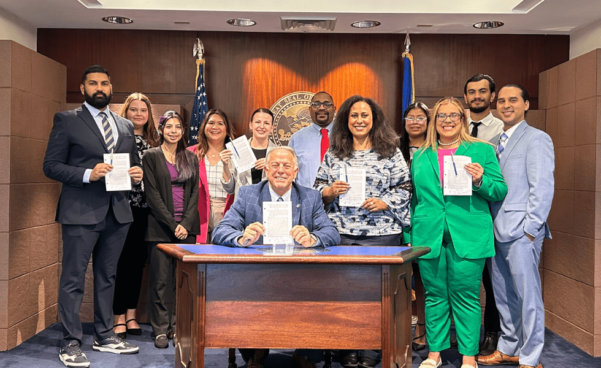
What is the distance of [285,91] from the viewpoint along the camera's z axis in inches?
233

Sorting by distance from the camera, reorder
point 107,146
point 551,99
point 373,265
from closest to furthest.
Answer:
point 373,265, point 107,146, point 551,99

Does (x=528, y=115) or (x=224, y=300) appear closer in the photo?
(x=224, y=300)

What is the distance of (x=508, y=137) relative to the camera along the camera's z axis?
3928 mm

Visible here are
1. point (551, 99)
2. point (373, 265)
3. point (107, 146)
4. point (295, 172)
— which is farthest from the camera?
point (551, 99)

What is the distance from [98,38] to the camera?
5746 millimetres

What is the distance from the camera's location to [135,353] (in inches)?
165

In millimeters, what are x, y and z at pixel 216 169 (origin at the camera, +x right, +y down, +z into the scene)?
(-707, -122, 4602)

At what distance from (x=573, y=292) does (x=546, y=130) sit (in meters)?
1.62

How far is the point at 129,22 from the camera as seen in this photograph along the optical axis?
215 inches

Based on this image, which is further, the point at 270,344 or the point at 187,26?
the point at 187,26

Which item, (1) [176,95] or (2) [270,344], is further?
(1) [176,95]

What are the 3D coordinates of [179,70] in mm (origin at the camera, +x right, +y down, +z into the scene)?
(-1298, -1213, 5844)

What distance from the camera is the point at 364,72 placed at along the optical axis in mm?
5914

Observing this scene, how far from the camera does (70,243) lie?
3990 mm

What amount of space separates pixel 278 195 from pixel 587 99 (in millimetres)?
2843

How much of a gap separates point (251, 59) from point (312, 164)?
6.09 feet

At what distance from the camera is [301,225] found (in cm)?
329

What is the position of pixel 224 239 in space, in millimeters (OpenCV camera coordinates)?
(-436, 319, 3137)

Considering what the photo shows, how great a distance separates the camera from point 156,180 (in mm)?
4391

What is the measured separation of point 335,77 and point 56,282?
11.4ft

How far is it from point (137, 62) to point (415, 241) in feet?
12.1

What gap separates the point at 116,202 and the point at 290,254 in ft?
6.25
